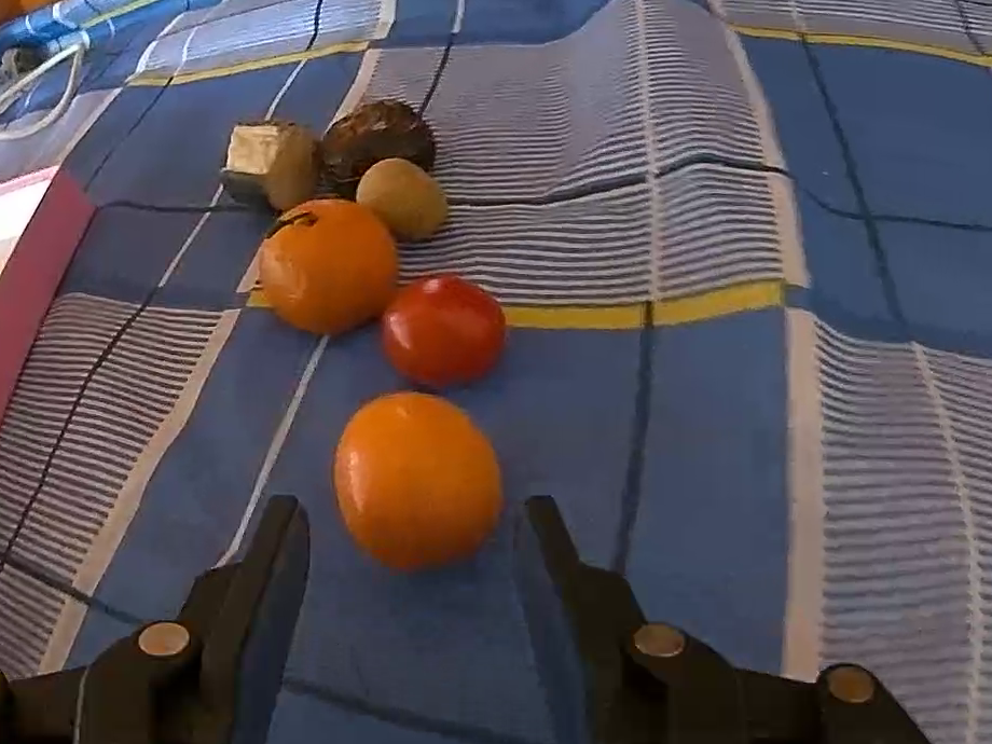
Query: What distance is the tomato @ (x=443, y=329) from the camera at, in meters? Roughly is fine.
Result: It's roughly 0.16 meters from the lens.
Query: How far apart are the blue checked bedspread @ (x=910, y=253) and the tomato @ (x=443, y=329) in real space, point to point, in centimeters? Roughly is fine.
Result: Just about 14 centimeters.
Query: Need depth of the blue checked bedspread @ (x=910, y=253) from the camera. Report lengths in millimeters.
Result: 153 millimeters.
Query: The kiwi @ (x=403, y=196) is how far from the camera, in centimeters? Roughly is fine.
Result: Estimated at 20 centimeters.
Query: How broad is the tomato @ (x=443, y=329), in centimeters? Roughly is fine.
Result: Looks like 3 centimeters.
